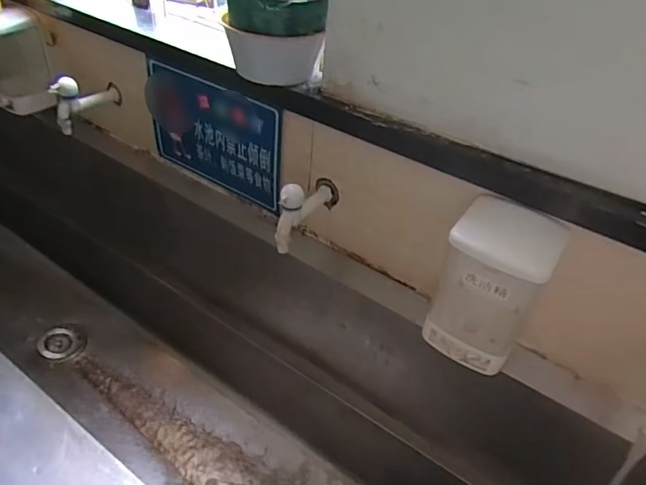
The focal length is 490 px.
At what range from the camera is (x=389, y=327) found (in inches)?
31.61

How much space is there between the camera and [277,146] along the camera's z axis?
0.773 meters

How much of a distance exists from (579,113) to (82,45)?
34.67 inches

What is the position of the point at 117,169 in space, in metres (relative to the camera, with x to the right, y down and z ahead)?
(-0.437, -0.154, 1.053)

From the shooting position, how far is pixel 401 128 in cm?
62.6

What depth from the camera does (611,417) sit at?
2.007 ft

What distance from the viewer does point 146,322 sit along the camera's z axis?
1191 millimetres

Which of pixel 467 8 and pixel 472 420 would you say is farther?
pixel 472 420

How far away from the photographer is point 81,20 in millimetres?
898

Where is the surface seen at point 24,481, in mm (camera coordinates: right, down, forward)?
(-438, 350, 723)

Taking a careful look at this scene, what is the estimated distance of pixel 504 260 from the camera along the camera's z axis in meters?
0.526

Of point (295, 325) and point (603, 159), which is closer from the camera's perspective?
point (603, 159)

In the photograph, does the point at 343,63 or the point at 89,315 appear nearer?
the point at 343,63

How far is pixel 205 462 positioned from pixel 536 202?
2.627ft

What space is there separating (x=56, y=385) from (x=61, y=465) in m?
0.406

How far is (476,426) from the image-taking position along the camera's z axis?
2.627ft

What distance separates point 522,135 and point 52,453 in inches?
31.68

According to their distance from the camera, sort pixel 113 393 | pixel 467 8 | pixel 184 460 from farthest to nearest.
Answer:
pixel 113 393 → pixel 184 460 → pixel 467 8

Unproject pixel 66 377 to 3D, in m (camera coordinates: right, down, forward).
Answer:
(-0.579, 0.305, 1.116)

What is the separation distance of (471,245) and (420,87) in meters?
0.208

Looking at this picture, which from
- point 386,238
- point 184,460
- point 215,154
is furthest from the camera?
point 184,460

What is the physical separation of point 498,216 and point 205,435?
0.783 meters

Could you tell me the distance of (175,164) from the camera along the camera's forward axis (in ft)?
3.128
